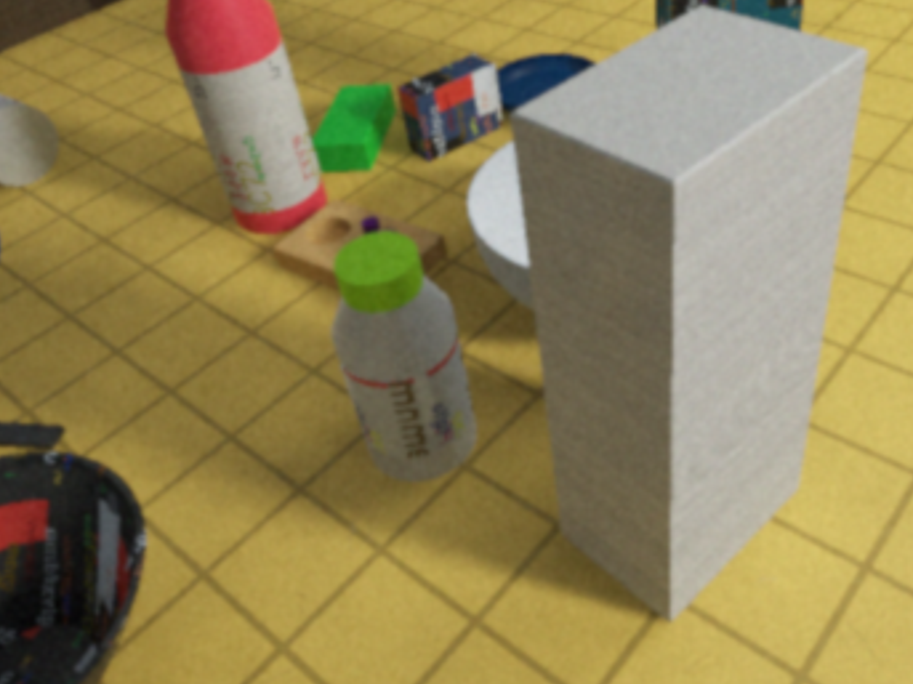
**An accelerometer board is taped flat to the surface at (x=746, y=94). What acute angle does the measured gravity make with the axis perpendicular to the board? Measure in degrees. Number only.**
0

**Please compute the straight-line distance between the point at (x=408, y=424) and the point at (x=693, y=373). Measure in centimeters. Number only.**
13.8

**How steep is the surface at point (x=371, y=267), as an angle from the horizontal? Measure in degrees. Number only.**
0

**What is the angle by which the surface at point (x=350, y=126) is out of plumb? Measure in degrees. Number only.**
90

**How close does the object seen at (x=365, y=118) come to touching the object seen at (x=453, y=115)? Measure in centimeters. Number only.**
2.0

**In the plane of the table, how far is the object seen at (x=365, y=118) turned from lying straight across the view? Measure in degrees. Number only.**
81

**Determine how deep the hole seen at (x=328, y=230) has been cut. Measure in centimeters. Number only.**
0.8

